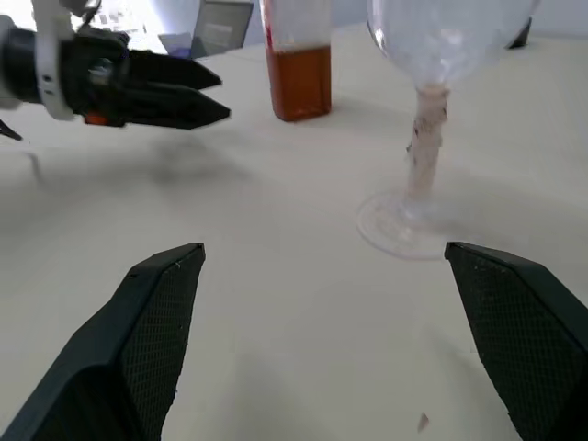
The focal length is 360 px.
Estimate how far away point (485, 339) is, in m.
0.083
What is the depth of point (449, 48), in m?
0.144
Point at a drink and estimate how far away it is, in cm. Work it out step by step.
Position in the image: (300, 73)
Endpoints: (298, 50), (302, 118)
Size in pixels = sqrt((302 - 298)^2 + (118 - 50)^2) = 68 px
True size ≈ 6.1 cm
Depth = focal length * true size / size in pixels = 360 * 6.1 / 68 = 32.3 cm
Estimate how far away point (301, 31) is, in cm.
31.6
